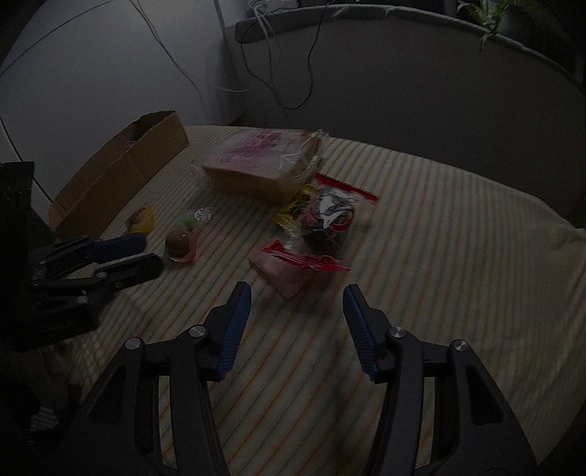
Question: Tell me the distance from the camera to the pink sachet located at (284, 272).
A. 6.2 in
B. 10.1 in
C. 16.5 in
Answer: A

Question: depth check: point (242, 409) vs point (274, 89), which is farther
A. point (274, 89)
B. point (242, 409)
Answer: A

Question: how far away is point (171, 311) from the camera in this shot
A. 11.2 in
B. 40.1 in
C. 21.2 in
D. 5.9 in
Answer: D

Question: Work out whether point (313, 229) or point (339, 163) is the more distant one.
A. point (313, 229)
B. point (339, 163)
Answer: B

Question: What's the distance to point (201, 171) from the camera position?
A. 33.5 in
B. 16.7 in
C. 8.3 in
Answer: C

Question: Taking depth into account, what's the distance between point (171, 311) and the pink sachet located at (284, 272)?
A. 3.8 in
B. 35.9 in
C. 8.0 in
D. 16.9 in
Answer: A

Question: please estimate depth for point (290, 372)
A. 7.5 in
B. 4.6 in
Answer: B

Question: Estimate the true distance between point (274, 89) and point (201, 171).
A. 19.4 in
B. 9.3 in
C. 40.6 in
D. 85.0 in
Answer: A

